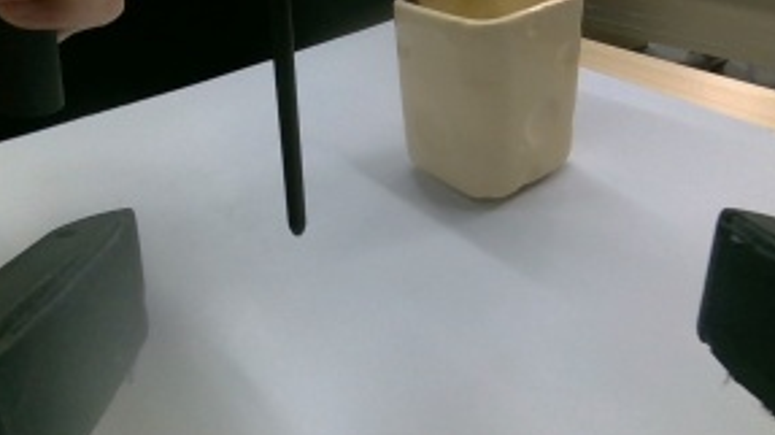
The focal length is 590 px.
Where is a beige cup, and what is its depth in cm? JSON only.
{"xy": [487, 31], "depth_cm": 28.1}
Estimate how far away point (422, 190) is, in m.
0.36
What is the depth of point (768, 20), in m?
1.31
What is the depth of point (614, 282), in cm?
27.9
